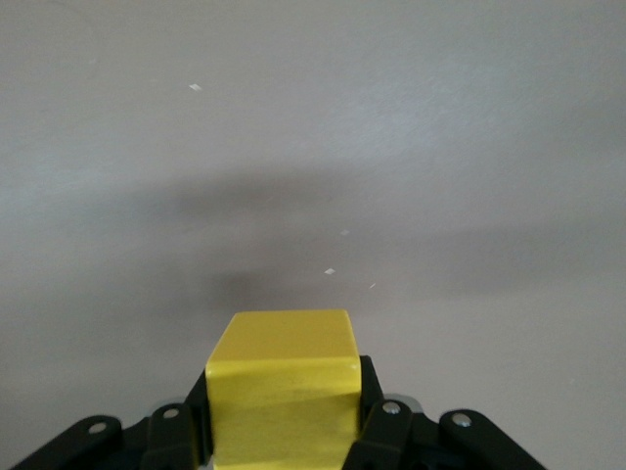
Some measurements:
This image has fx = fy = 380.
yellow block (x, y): (282, 387)
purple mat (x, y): Not found
